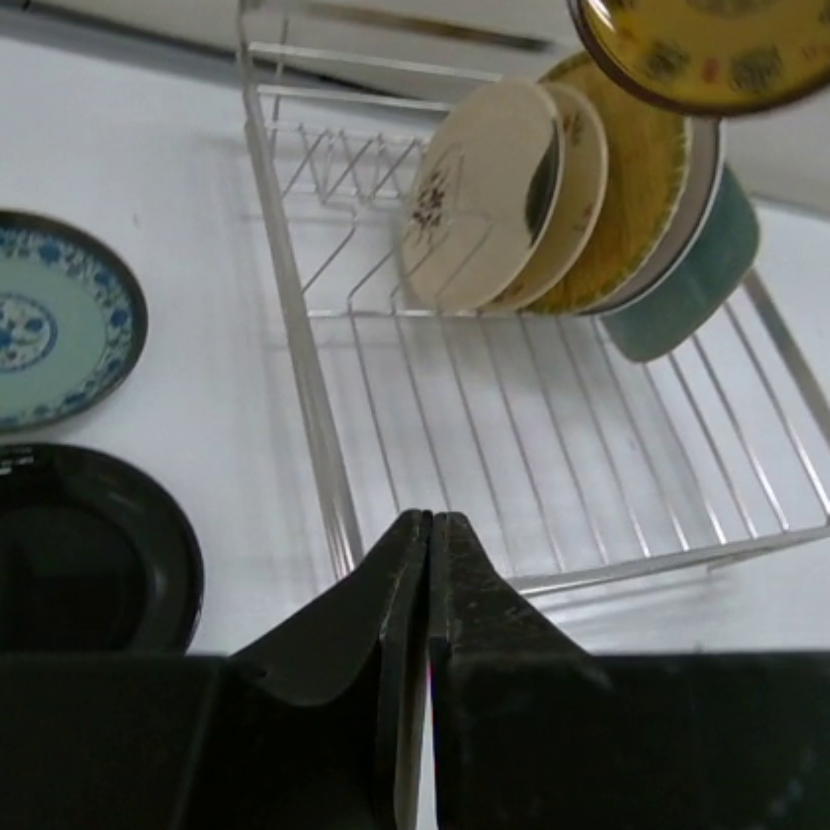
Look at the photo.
Looking at the cream plate at x=485, y=192, you'd find the gripper off to the left in this shot.
For the cream plate at x=485, y=192 to get to the pale green plate at x=692, y=271, it must be dragged across the image to the right.
